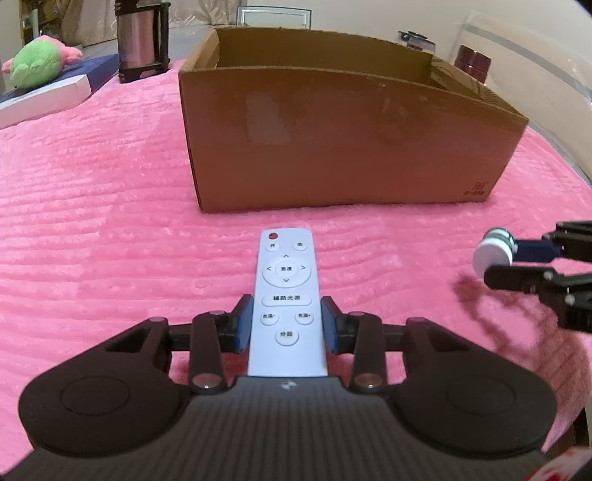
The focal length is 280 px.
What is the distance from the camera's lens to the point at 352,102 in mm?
170

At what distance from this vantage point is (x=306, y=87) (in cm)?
15.9

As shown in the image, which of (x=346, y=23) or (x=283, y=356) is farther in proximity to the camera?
(x=346, y=23)

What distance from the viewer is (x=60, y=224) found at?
7.87 inches

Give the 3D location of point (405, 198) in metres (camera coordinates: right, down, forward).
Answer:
(0.117, -0.036, 0.257)

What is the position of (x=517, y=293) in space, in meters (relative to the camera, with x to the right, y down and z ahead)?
(0.226, 0.059, 0.196)

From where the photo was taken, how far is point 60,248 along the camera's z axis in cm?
18.3

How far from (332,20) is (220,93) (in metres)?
1.321

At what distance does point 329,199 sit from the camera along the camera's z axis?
0.244m

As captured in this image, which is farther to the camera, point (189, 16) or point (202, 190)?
point (189, 16)

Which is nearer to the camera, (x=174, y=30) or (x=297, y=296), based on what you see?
(x=297, y=296)

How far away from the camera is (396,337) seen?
0.099 metres

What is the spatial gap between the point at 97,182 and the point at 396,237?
30.8cm

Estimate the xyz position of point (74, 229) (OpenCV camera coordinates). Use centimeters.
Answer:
(-19.6, -0.4, 19.8)

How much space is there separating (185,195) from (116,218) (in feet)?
0.228

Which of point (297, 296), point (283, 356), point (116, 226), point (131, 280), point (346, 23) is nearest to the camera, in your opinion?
point (283, 356)

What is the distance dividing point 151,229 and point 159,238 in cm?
1.4

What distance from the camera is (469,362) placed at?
56mm

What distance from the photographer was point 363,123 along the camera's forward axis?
185mm

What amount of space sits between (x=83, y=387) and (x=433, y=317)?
0.205 meters

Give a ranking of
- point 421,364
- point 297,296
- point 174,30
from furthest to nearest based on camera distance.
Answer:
point 174,30 → point 297,296 → point 421,364

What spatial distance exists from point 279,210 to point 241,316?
13.7cm

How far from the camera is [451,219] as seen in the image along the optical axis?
0.842ft
